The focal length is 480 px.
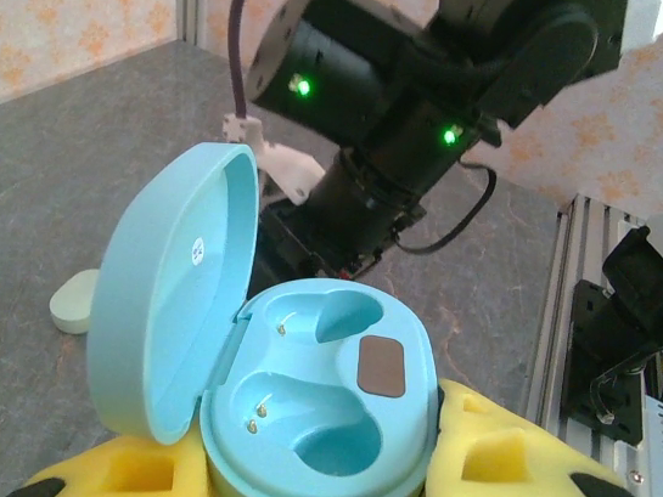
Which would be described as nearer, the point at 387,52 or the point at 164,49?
the point at 387,52

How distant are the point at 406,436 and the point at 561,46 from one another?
0.645 ft

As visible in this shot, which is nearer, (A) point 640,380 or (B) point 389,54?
(B) point 389,54

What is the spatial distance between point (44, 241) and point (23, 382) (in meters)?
0.15

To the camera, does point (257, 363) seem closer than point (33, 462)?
Yes

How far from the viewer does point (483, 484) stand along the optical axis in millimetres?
60

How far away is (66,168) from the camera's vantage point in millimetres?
533

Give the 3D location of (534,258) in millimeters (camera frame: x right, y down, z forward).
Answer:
(253, 12, 606)

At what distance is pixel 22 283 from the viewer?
16.27 inches

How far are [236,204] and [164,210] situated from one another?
0.04m

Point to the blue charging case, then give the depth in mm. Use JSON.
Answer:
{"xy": [318, 418], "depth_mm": 80}

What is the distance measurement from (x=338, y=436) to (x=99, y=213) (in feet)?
1.60

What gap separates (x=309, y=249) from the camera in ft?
0.92

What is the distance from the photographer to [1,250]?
433 mm

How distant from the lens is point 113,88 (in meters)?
0.68

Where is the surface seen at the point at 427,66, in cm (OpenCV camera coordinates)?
(4.5, -8.6, 22.7)

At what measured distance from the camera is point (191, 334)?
3.48 inches

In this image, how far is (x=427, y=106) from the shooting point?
0.24 m
